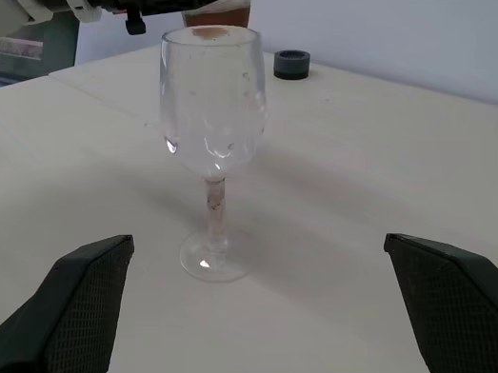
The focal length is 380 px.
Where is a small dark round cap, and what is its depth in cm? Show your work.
Location: (292, 65)
Edges: (273, 64), (308, 64)
Size in the image = 308 − 273 = 35 px
Real size ≈ 5.9 cm
Distance from the camera = focal length × real size / size in the image = 380 × 5.9 / 35 = 64.1 cm
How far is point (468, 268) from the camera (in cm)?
7.2
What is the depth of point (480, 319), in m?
0.066
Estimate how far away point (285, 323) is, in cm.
26.0
